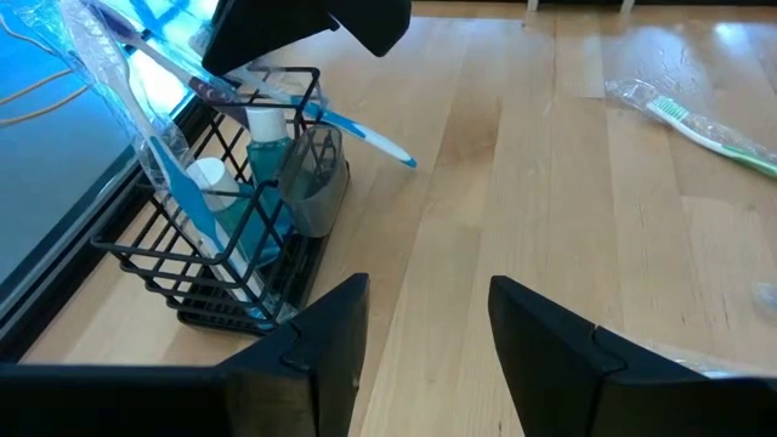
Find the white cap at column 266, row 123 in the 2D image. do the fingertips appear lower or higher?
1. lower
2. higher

1

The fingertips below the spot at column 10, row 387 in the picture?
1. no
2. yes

1

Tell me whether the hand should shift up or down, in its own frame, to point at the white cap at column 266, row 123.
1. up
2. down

1

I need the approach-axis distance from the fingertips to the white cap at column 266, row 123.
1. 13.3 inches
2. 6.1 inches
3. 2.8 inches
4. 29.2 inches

2

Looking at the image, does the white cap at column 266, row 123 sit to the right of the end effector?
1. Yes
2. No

2

